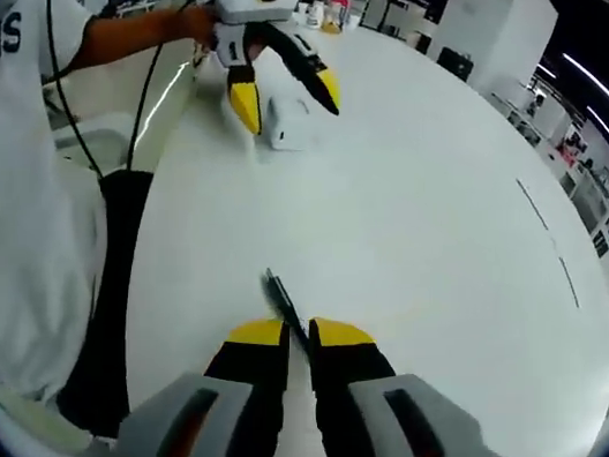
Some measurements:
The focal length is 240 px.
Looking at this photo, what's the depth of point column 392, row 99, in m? 0.375 m
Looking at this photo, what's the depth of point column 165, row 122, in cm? 139.3 cm
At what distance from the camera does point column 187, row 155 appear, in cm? 18.9 cm
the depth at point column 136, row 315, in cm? 11.0 cm
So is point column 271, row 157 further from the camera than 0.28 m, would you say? No
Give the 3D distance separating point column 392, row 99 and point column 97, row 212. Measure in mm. 512 mm
